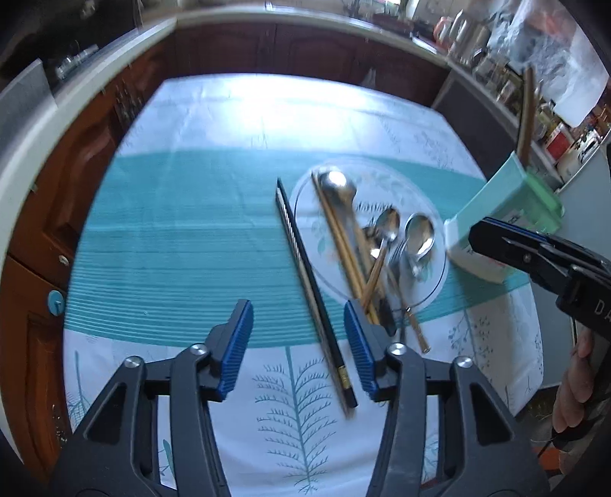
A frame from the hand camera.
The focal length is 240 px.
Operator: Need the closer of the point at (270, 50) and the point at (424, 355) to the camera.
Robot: The point at (424, 355).
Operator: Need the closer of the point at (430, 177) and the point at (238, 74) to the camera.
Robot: The point at (430, 177).
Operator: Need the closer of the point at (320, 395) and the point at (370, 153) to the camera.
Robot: The point at (320, 395).
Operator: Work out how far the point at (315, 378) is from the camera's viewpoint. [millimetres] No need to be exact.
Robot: 173 millimetres.
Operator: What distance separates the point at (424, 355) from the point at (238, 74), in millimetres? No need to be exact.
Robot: 955 millimetres.
